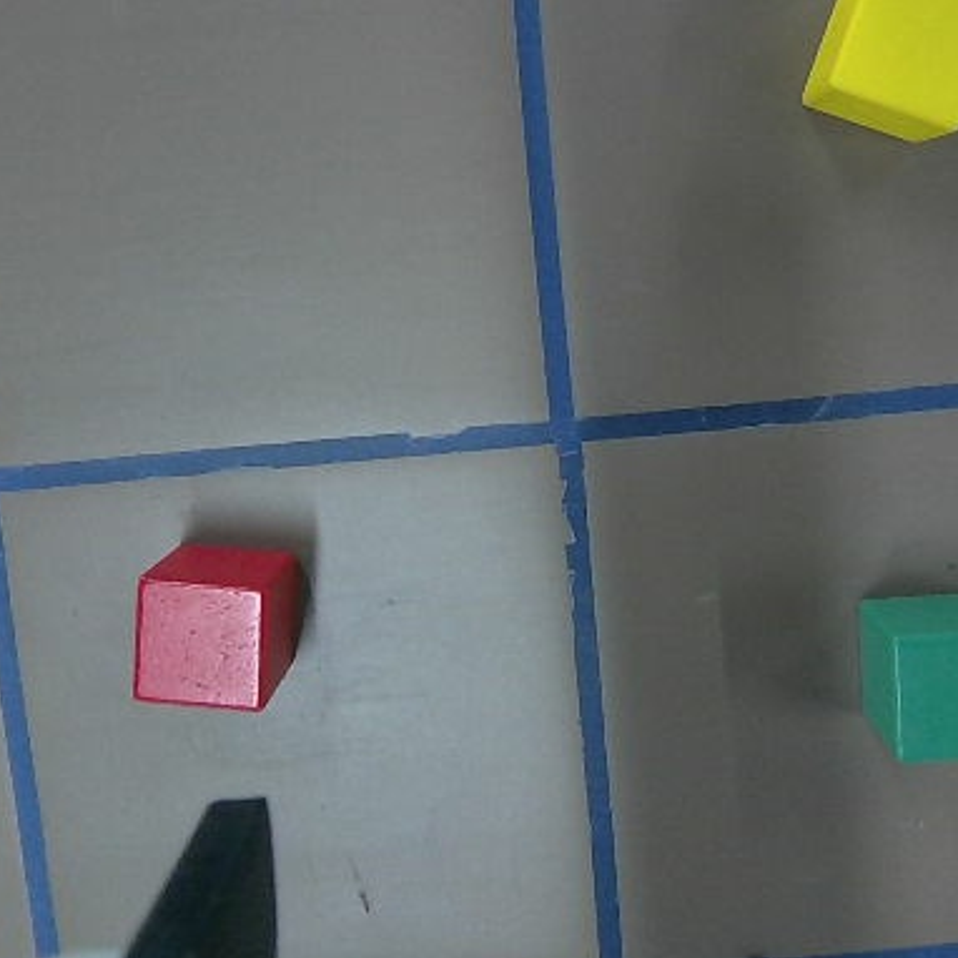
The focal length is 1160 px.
Input: Which is horizontally closer to the image's left edge, the green block near 941,658 or the red block near 216,608?
[A] the red block
[B] the green block
Output: [A]
Input: Would a gripper moving from the red block near 216,608 to the green block near 941,658 need to go rightward in the frame?
[A] no
[B] yes
Output: [B]
